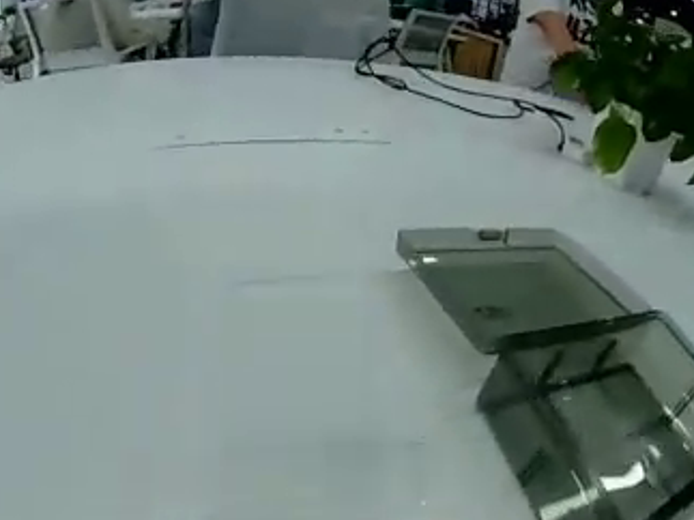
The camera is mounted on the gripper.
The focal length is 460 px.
* **measured depth of the box at [600, 398]:** 24.6 cm
* **camera-to-spot at pixel [142, 495] distance:** 15.7 cm
* **measured distance the spot at pixel [456, 52] to the box at [600, 398]:** 453.7 cm
* **real distance the spot at pixel [142, 495] to the spot at pixel [226, 349]:** 9.5 cm
* **the spot at pixel [340, 252] depth:** 32.9 cm
* **less depth (the spot at pixel [488, 188] vs the spot at pixel [658, 349]):** the spot at pixel [658, 349]
* **the spot at pixel [226, 349] z-depth:** 23.6 cm
* **camera range to the spot at pixel [456, 52]:** 411.6 cm
